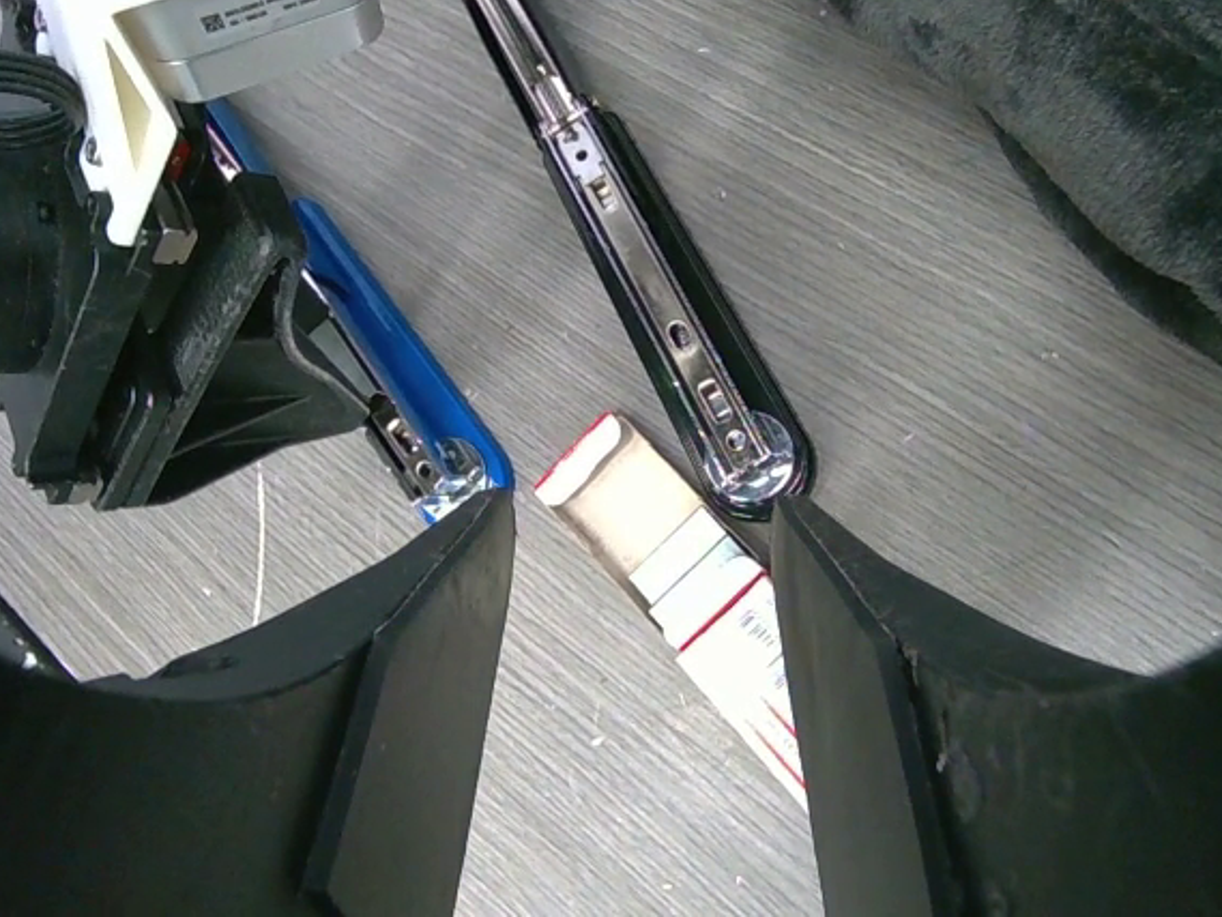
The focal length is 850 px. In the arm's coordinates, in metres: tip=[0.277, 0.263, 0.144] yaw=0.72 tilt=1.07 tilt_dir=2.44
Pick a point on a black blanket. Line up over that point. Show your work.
Black blanket: pixel (1147, 37)
Where the gripper would land: (756, 533)
Offset right in the image: about 0.090 m
Offset up in the image: about 0.080 m
Image right, in the arm's axes = (cos(yaw), sin(yaw)) = (cos(0.72), sin(0.72)) = (0.752, 0.659)
Image up, in the arm's axes = (-sin(yaw), cos(yaw)) = (-0.659, 0.752)
Move = offset right * image right + offset up * image up = 0.090 * (0.752, 0.659) + 0.080 * (-0.659, 0.752) = (0.015, 0.119) m
Target = tip + move = (0.277, 0.263) + (0.015, 0.119) = (0.292, 0.382) m
Distance to move = sqrt(0.015^2 + 0.119^2) = 0.120 m
Lined up before the move (within 0.02 m)? 0.120 >= 0.02, so no
